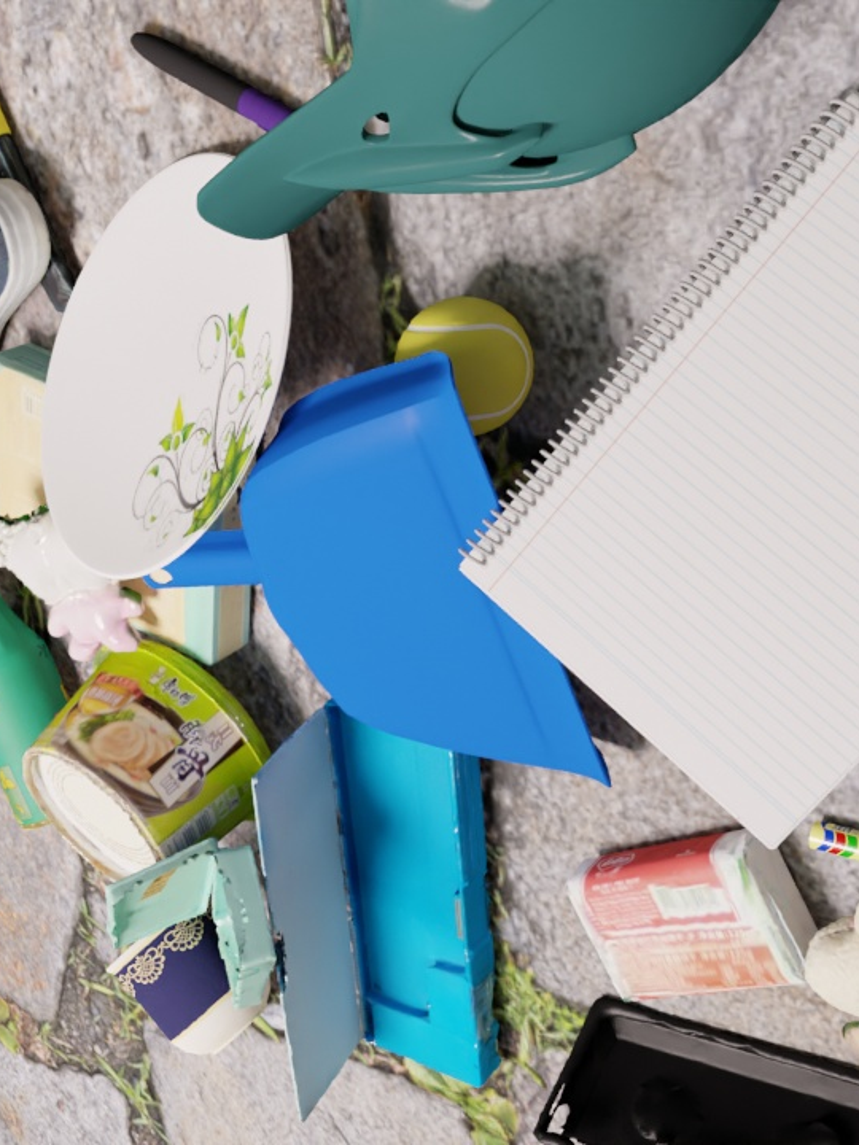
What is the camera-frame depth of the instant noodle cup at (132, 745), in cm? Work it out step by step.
Opposite edges: (69, 843), (224, 687)
Physical size across the view ≈ 13.5 cm
Size in the image = √((224 - 69)² + (843 - 687)²) = 220 px
Focal length ≈ 1460 px
Distance = focal length · physical size / size in the image = 1460 · 13.5 / 220 = 89.6 cm
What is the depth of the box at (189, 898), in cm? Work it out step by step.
Opposite edges: (242, 845), (242, 1009)
Physical size across the view ≈ 9.6 cm
Size in the image = 1009 - 845 = 164 px
Distance = focal length · physical size / size in the image = 1460 · 9.6 / 164 = 85.5 cm
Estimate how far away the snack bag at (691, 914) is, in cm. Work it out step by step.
Opposite edges: (577, 914), (810, 914)
Physical size across the view ≈ 11.9 cm
Size in the image = 810 - 577 = 233 px
Distance = focal length · physical size / size in the image = 1460 · 11.9 / 233 = 74.6 cm
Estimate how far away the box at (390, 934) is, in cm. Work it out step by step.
Opposite edges: (337, 706), (390, 1052)
Physical size across the view ≈ 20.0 cm
Size in the image = √((390 - 337)² + (1052 - 706)²) = 350 px
Distance = focal length · physical size / size in the image = 1460 · 20.0 / 350 = 83.4 cm
